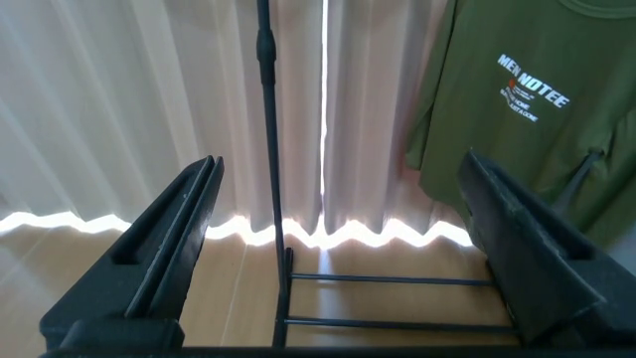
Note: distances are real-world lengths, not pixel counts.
From pixel (411,54), how far is pixel (328,268)?
Answer: About 75.7 cm.
Determine whether pixel (160,144) is located at a distance greater than 60 cm from the camera. Answer yes or no.
Answer: yes
What's the z-distance of pixel (411,54) from the camera?
Answer: About 82.4 cm from the camera.
What depth would a depth sensor at the camera report for pixel (295,246)?
Answer: I'd say 125.6 cm.
Looking at this photo, what's the depth of pixel (328,268)?
Answer: Around 118.2 cm.
Which lies at the greater depth: pixel (499,109) or pixel (240,223)?
Answer: Pixel (240,223) is more distant.
